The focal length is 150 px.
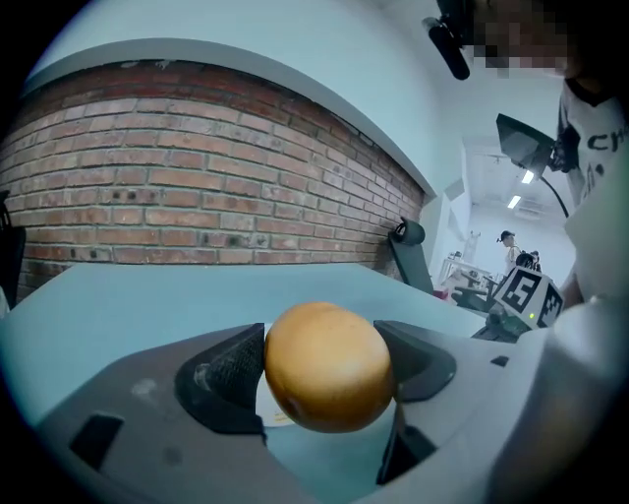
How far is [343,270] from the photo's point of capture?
0.656 meters

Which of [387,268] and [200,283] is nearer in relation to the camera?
[200,283]

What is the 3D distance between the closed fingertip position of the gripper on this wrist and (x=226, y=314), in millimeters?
224

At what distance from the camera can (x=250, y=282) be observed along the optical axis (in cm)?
38.5

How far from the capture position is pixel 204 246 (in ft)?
1.346

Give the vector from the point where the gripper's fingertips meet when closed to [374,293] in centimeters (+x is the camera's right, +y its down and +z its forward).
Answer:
(17.6, 7.9, 34.0)

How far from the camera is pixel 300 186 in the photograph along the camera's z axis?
55.0cm

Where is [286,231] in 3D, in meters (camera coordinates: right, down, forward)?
(-0.122, -0.082, 0.567)

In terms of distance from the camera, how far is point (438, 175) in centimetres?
108.9

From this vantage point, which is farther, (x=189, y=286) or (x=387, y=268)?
(x=387, y=268)

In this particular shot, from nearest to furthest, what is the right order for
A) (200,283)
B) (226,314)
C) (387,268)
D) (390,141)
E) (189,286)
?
(226,314)
(189,286)
(200,283)
(390,141)
(387,268)

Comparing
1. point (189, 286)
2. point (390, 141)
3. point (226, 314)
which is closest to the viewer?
point (226, 314)

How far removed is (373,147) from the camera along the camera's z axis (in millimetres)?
718

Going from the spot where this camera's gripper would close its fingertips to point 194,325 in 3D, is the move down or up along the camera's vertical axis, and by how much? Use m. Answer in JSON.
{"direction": "down", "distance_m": 0.065}

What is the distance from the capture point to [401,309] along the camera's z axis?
1.200 feet

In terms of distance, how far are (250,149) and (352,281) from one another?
1.931 ft

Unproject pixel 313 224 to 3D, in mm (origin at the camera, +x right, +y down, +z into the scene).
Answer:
(-20, -120, 629)

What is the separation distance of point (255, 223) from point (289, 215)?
136mm

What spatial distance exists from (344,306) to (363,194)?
63.6 centimetres

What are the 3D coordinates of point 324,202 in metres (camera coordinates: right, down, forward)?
(0.031, -0.223, 0.634)

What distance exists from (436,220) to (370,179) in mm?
929

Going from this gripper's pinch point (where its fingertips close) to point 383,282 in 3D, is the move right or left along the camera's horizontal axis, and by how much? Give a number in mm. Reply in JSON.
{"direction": "right", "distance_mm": 268}

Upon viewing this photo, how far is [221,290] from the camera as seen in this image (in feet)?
1.009

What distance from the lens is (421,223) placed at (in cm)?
129.6

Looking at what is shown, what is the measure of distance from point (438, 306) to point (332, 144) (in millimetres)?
771

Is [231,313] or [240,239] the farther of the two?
[240,239]

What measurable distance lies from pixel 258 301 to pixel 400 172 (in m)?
1.189
